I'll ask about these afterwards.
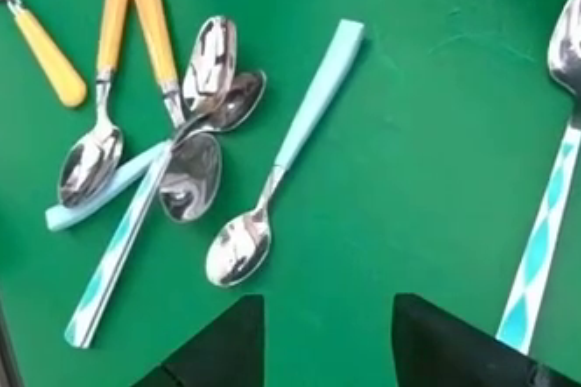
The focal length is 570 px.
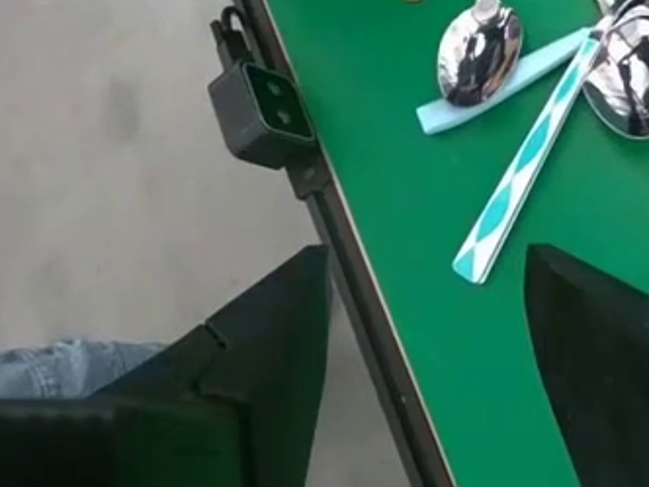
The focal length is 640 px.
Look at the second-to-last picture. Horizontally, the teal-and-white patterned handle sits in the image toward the left.
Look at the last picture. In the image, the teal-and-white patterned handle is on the right.
